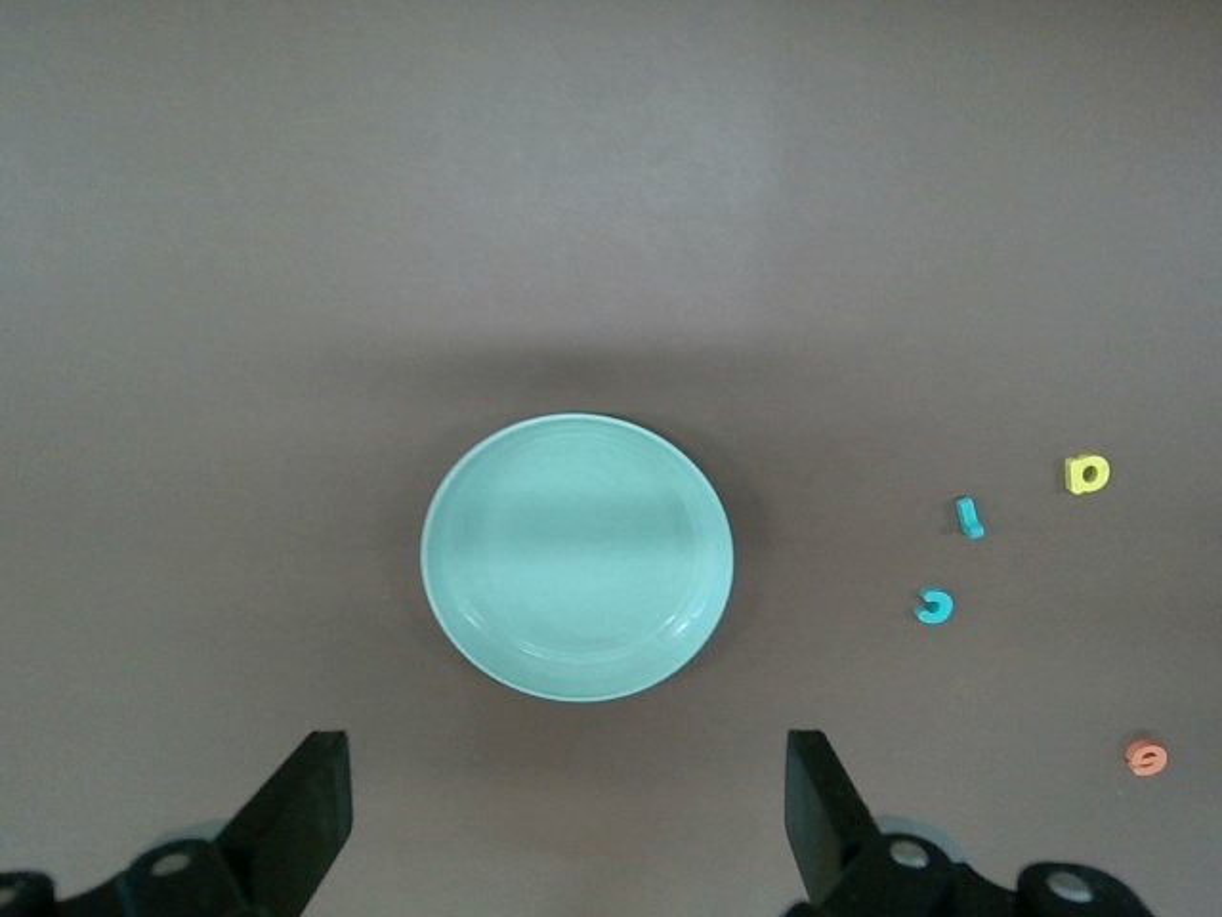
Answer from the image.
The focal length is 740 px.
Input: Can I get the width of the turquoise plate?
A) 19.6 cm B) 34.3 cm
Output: A) 19.6 cm
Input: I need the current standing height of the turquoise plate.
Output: 2.2 cm
